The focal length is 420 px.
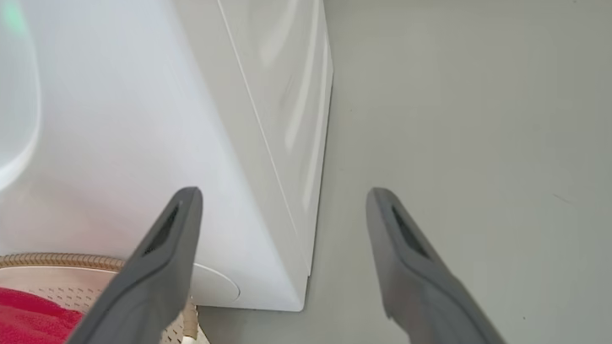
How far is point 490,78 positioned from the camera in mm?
638

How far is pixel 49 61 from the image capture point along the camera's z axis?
0.669 ft

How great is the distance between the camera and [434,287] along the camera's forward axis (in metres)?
0.079

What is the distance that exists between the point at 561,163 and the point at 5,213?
592 mm

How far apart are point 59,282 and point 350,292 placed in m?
0.291

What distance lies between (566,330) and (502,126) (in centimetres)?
26.4

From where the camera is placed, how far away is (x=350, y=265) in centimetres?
48.3

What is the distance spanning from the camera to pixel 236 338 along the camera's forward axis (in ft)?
1.479

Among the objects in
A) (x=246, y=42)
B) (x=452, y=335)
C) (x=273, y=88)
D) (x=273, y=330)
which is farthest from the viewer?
(x=273, y=330)

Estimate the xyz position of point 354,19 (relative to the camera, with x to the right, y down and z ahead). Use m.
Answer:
(0.095, -0.302, 0.813)

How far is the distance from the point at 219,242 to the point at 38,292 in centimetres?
21.0

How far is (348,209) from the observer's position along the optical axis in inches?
20.97

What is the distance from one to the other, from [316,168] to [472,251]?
0.192m

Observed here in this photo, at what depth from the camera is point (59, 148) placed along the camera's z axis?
0.854ft

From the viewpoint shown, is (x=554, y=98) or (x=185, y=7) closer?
(x=185, y=7)

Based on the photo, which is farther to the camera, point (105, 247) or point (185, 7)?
point (105, 247)

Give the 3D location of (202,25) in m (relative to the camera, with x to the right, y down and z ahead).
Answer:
(-0.054, -0.076, 0.206)

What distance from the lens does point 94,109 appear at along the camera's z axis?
228 millimetres

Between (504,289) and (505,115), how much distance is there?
253 millimetres

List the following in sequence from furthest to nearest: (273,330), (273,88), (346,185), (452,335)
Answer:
(346,185) → (273,330) → (273,88) → (452,335)

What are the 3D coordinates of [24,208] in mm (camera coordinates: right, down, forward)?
(-233, 31, 327)

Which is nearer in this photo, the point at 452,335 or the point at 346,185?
the point at 452,335

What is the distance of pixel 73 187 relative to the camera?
294 millimetres
